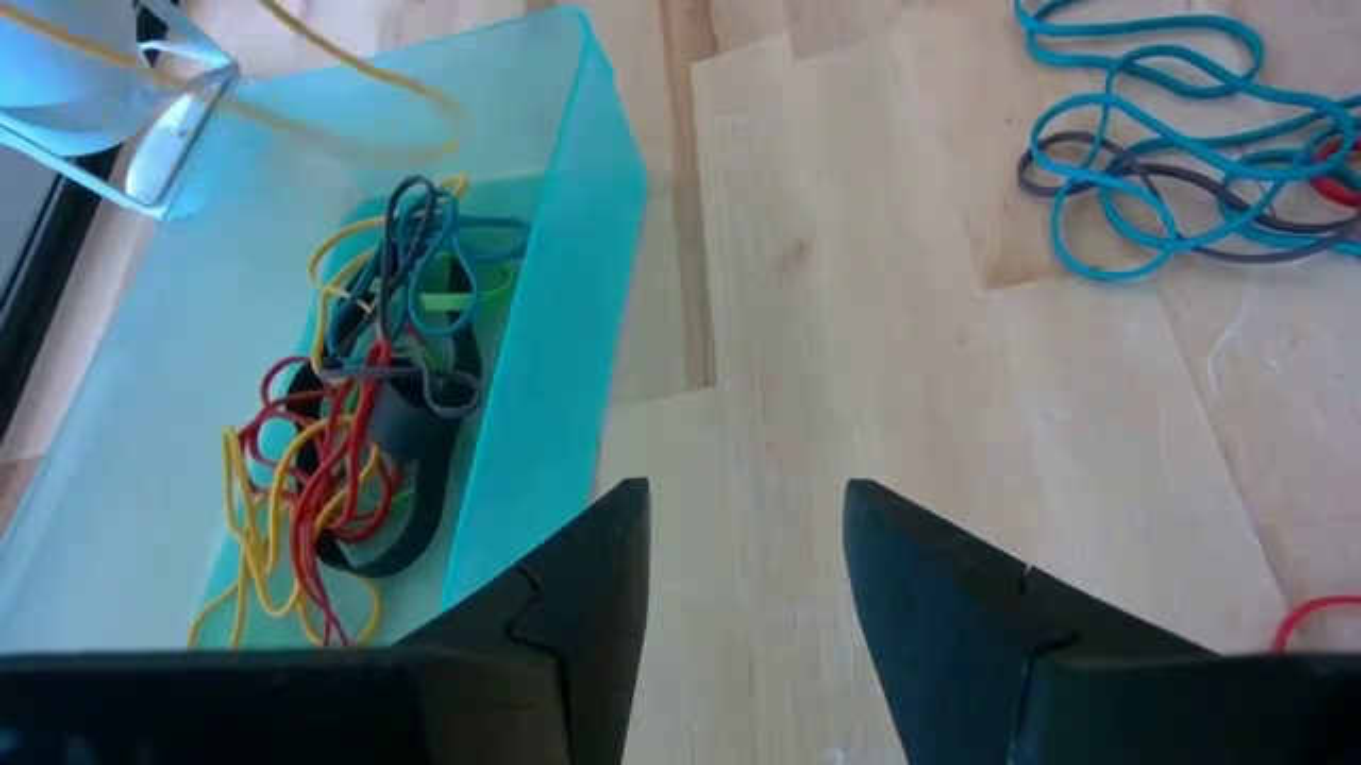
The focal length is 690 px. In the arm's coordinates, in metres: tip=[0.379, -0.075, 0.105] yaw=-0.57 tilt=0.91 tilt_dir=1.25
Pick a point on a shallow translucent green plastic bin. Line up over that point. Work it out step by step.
Shallow translucent green plastic bin: at (111, 549)
Going straight down, the gripper lands at: (832, 625)
Gap right in the picture ≈ -0.313 m
Gap up in the picture ≈ 0.053 m
Picture right, in the arm's axes = (cos(yaw), sin(yaw)) = (cos(-0.57), sin(-0.57)) = (0.842, -0.540)
Picture up, in the arm's axes = (-sin(yaw), cos(yaw)) = (0.540, 0.842)
Move = gap right * picture right + gap up * picture up = -0.313 * (0.842, -0.540) + 0.053 * (0.540, 0.842) = (-0.235, 0.214) m
New position = tip + move = (0.379, -0.075) + (-0.235, 0.214) = (0.144, 0.139) m
Length of the move = sqrt((-0.235)^2 + 0.214^2) = 0.318 m
Lined up already (within 0.02 m)? 0.318 >= 0.02, so no
